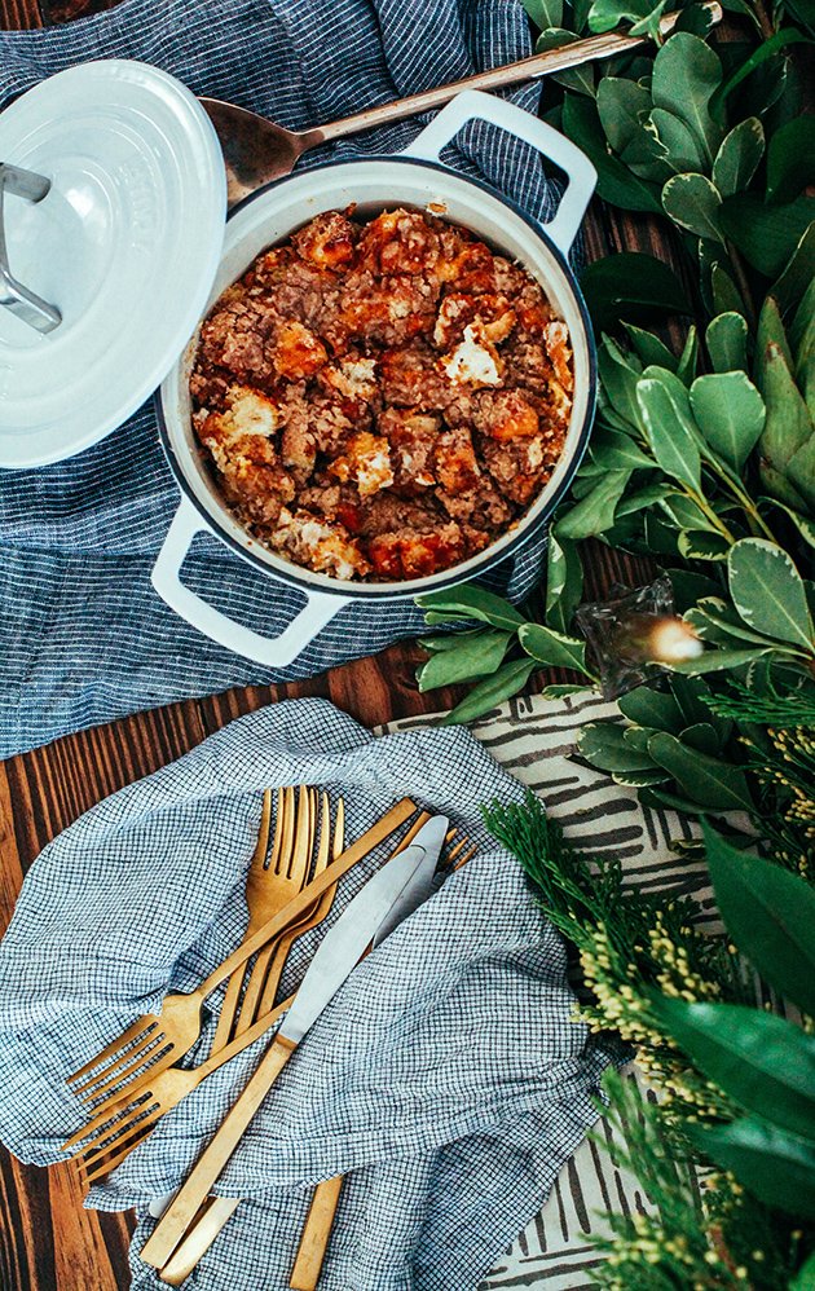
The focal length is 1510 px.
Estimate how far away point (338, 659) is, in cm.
85.9
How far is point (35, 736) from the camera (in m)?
0.878
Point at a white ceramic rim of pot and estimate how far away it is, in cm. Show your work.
Position in the image: (238, 264)
Edge pixels: (289, 582), (452, 171)
Size in pixels = √((452 − 289)² + (582 − 171)²) = 442 px
Real size ≈ 22.0 cm
Distance from the camera = focal length × real size ÷ size in pixels = 1510 × 22.0 ÷ 442 = 75.2 cm
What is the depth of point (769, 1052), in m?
0.601
